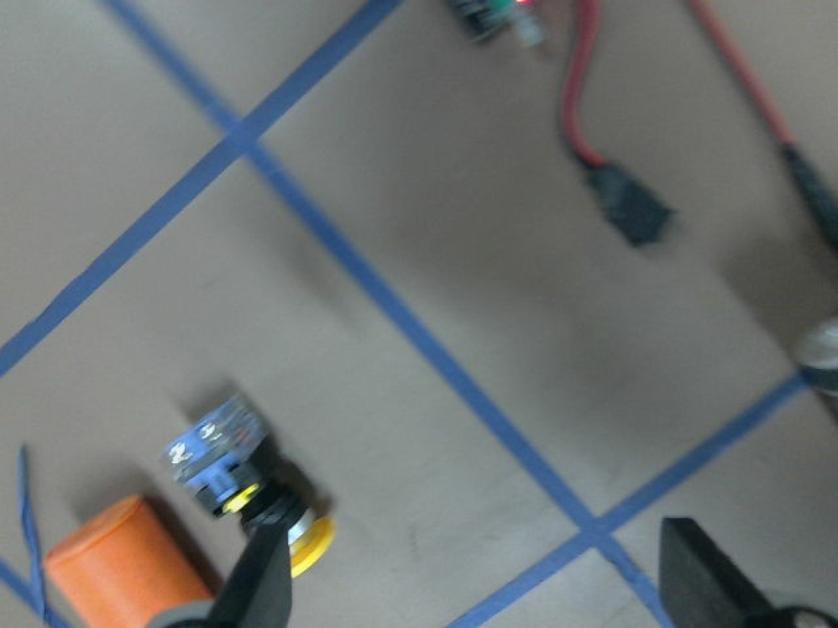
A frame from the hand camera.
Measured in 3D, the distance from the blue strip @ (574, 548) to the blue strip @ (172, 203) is 24.5 cm.
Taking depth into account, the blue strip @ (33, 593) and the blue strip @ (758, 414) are 36.1 cm apart.
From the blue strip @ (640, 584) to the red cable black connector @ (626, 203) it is 18.3 cm.
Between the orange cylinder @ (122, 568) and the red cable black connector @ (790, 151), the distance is 33.2 cm.
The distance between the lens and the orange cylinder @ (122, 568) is 25.5 cm.
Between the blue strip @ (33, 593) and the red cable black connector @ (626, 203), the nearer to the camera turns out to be the red cable black connector.
